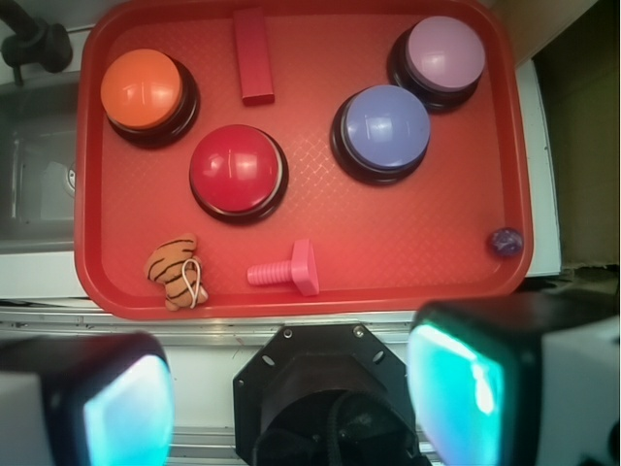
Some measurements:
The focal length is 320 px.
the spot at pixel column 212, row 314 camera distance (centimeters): 27.6
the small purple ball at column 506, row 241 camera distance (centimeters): 28.4
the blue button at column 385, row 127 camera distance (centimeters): 26.5
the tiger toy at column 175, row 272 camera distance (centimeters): 26.1
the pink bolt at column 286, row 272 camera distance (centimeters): 27.3
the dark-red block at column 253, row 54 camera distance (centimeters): 29.4
